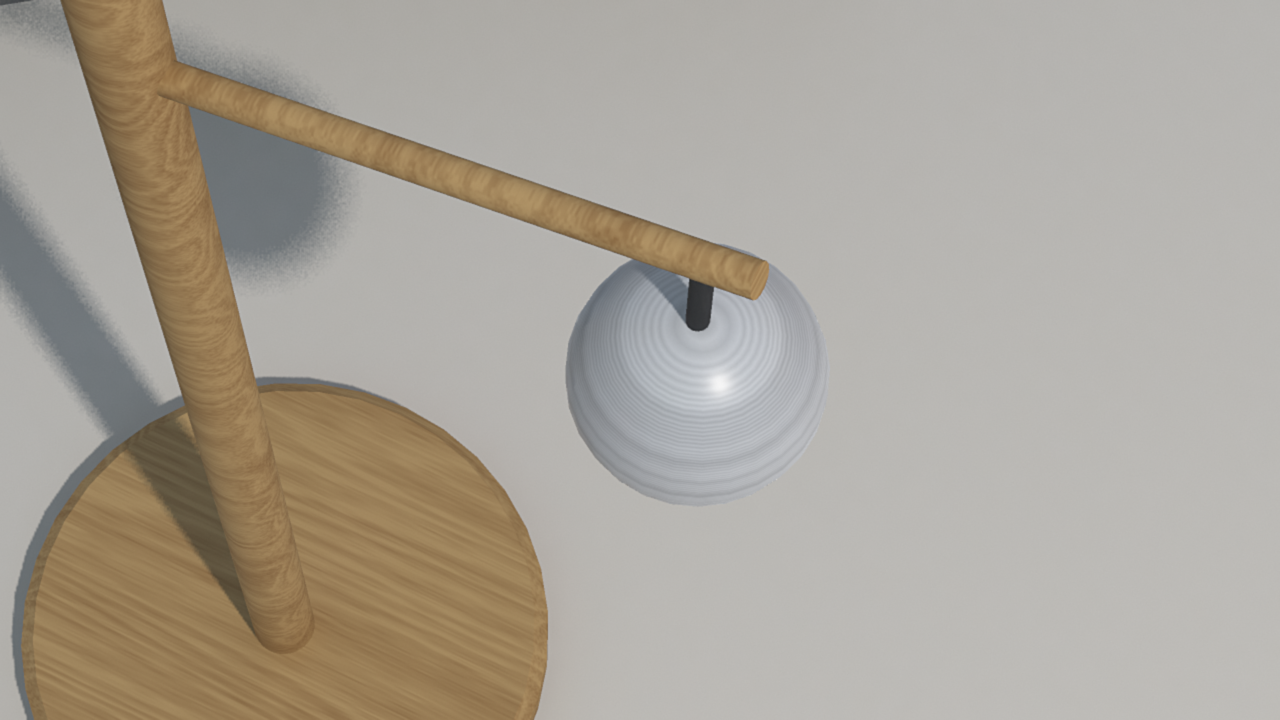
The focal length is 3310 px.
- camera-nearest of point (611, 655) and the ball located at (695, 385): the ball located at (695, 385)
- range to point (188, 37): 79.4 centimeters
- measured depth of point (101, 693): 72.1 centimeters
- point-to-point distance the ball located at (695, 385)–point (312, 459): 30.1 centimeters
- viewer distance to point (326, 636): 72.7 centimeters
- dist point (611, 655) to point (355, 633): 5.8 centimeters
